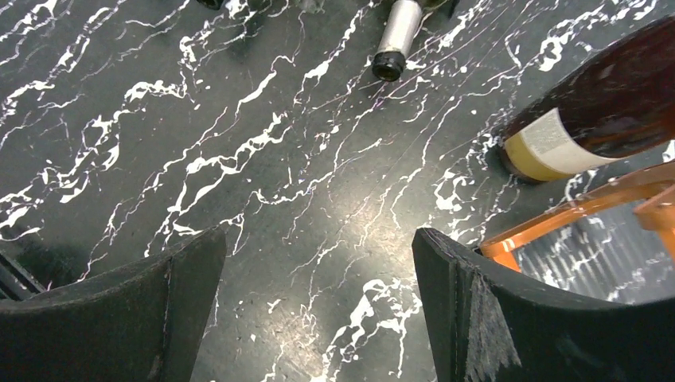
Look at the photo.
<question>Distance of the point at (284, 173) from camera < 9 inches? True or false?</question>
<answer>False.</answer>
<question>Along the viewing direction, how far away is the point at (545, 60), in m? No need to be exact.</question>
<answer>That's 0.37 meters.</answer>
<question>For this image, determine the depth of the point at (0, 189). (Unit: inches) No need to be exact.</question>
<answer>Around 14 inches.</answer>
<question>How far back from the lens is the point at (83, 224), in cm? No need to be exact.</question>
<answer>The camera is 34 centimeters from the point at (83, 224).</answer>
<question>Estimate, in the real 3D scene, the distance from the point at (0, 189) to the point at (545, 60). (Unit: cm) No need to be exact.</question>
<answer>Estimated: 59 centimeters.</answer>
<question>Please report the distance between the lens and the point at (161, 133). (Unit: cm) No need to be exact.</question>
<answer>The point at (161, 133) sits about 36 centimeters away.</answer>
